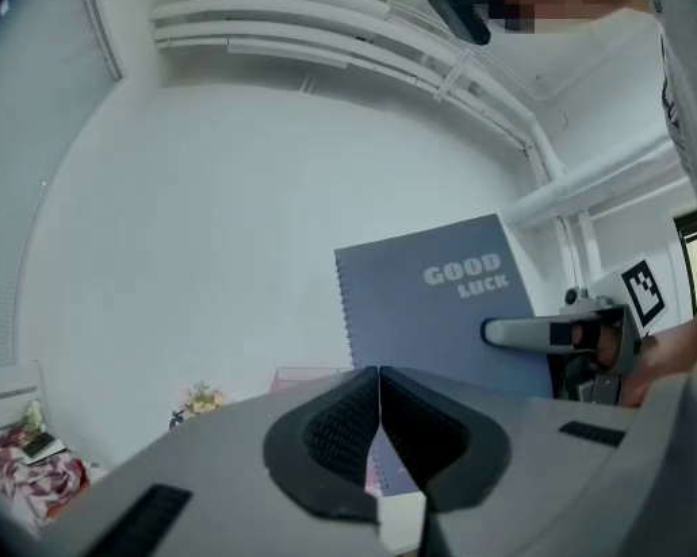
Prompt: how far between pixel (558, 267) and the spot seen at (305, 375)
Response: Roughly 1918mm.

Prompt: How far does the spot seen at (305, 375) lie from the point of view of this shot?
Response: About 772mm.

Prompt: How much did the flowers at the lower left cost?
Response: I can't tell what the flowers cost from this photo.

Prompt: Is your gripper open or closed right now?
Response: My gripper looks closed, with its dark fingertips together.

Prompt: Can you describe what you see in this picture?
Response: Beyond my dark gripper fingers, a spiral-bound book with a blue-grey cover reading "GOOD LUCK" is held up by another gripper on the right, in a white room with pipes near the ceiling, some flowers and a patterned fabric at the lower left.

